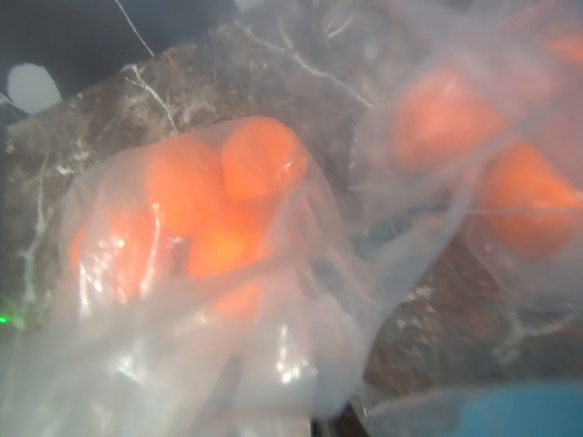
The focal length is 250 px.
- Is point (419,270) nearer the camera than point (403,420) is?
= no
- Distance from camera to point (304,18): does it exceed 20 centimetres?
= yes
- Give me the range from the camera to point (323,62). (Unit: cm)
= 30.8
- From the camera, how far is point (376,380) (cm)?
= 16.7
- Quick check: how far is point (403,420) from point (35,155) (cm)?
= 45.7
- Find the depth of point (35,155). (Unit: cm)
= 28.6
